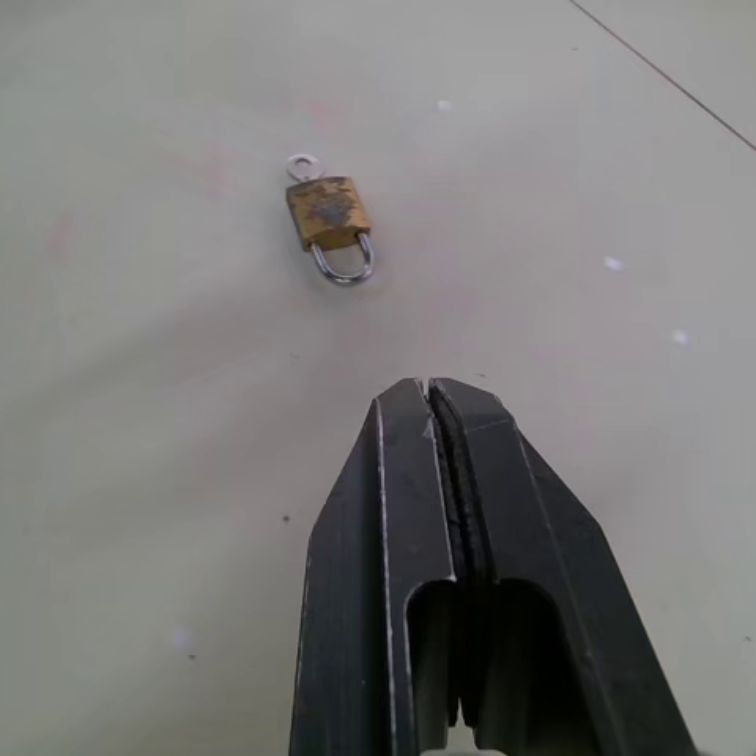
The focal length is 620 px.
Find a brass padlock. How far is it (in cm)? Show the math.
Pixel: (325, 205)
Endpoints: (296, 229), (362, 207)
Span in the image = sqrt((362 - 296)^2 + (229 - 207)^2) = 70 px
Actual span ≈ 2.3 cm
Depth = focal length * actual span / span in the image = 620 * 2.3 / 70 = 20.4 cm
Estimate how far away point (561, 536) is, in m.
0.064
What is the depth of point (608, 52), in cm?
28.0
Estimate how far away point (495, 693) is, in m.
0.064
